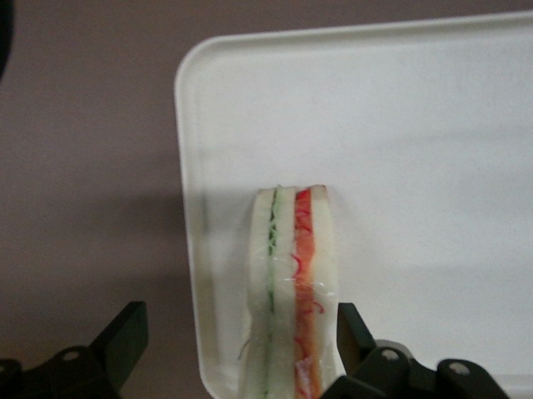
Query: In the gripper's own frame, what is the left/right and up/down move toward the white-bread triangular sandwich near column 292, row 283?
A. right: 24 mm / up: 14 mm B. left: 24 mm / up: 14 mm
Result: A.
